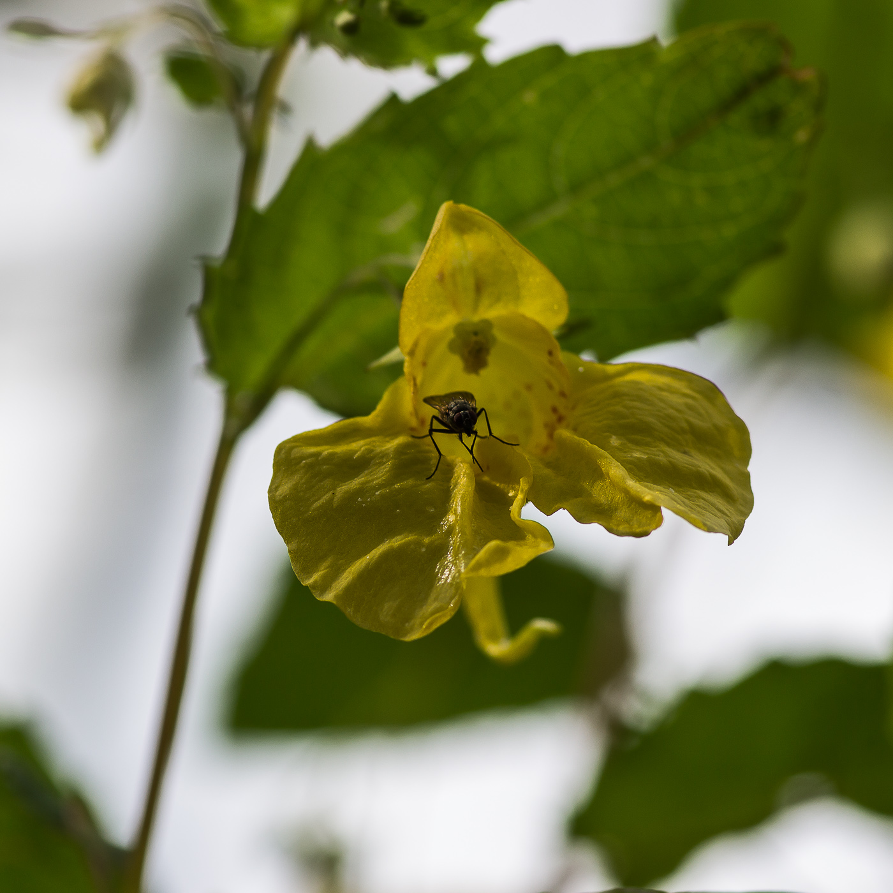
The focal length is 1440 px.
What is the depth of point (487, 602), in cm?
9.6
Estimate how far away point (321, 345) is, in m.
0.105
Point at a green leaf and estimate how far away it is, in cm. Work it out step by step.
Pixel: (544, 172)
Opposite edges: (205, 297), (816, 110)
Size in pixels = √((816 − 205)² + (297 − 110)²) = 639 px
Physical size ≈ 4.6 cm
Depth = focal length × physical size ÷ size in pixels = 1440 × 4.6 ÷ 639 = 10.4 cm
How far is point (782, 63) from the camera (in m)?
0.098
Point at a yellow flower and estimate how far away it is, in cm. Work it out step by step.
Pixel: (480, 498)
Opposite edges: (284, 538), (698, 377)
Size in pixels = √((698 − 284)² + (538 − 377)²) = 444 px
Physical size ≈ 2.7 cm
Depth = focal length × physical size ÷ size in pixels = 1440 × 2.7 ÷ 444 = 8.8 cm
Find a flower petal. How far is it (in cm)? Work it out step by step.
Pixel: (393, 520)
Opposite edges: (275, 472), (519, 566)
Size in pixels = √((519 − 275)² + (566 − 472)²) = 261 px
Physical size ≈ 1.5 cm
Depth = focal length × physical size ÷ size in pixels = 1440 × 1.5 ÷ 261 = 8.3 cm
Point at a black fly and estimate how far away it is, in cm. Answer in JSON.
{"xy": [457, 422], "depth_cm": 9.1}
